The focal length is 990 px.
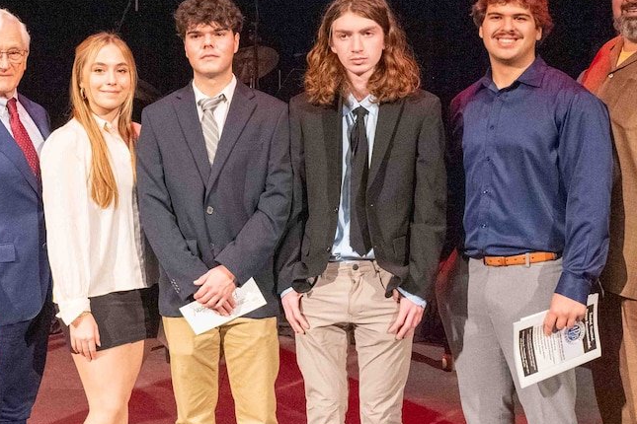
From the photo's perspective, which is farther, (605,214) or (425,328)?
(425,328)

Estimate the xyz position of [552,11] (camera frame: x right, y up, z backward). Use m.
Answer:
(1.31, 1.13, -5.49)

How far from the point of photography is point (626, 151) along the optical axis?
2686 millimetres

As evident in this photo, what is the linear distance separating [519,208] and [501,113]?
0.25m

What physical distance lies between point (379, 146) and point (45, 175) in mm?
879

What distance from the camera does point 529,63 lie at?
8.51 ft

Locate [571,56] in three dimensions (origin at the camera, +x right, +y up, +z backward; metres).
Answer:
(1.42, 0.87, -5.51)

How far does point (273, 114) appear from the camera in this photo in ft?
8.71

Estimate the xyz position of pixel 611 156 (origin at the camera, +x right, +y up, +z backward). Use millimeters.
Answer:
(750, 145, -2537)

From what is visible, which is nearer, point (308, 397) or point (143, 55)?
point (308, 397)

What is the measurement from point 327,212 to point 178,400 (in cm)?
66

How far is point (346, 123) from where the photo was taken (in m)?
2.63

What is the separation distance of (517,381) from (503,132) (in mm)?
637

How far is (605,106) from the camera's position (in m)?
2.61

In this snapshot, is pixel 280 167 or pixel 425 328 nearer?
pixel 280 167

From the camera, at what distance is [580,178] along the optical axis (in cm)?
250

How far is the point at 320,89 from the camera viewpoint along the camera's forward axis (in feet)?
8.69

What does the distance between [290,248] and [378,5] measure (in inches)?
27.4

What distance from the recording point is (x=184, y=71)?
19.1 feet

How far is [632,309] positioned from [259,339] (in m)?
1.03

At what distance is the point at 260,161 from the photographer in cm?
262
